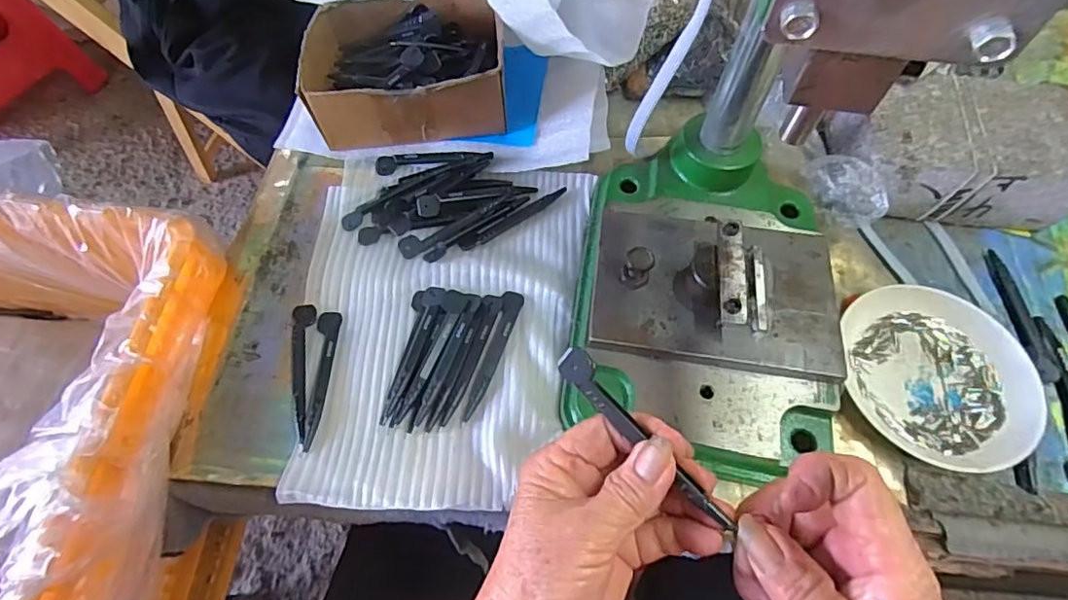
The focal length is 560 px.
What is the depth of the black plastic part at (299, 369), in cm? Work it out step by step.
Opposite edges: (304, 304), (304, 443)
True size ~ 9.7 cm
Apparent size = 443 - 304 = 139 px
Distance from the camera = focal length * true size / apparent size = 560 * 9.7 / 139 = 39.1 cm
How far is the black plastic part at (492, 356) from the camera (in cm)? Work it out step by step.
Opposite edges: (512, 292), (467, 421)
True size ~ 9.5 cm
Apparent size = sqrt((512 - 467)**2 + (421 - 292)**2) = 137 px
Distance from the camera = focal length * true size / apparent size = 560 * 9.5 / 137 = 38.8 cm
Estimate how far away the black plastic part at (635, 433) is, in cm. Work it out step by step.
Opposite edges: (564, 354), (735, 531)
True size ~ 11.2 cm
Apparent size = sqrt((735 - 564)**2 + (531 - 354)**2) = 246 px
Distance from the camera = focal length * true size / apparent size = 560 * 11.2 / 246 = 25.5 cm
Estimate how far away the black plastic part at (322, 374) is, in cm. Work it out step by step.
Opposite edges: (332, 311), (302, 450)
True size ~ 9.8 cm
Apparent size = sqrt((332 - 302)**2 + (450 - 311)**2) = 142 px
Distance from the camera = focal length * true size / apparent size = 560 * 9.8 / 142 = 38.6 cm
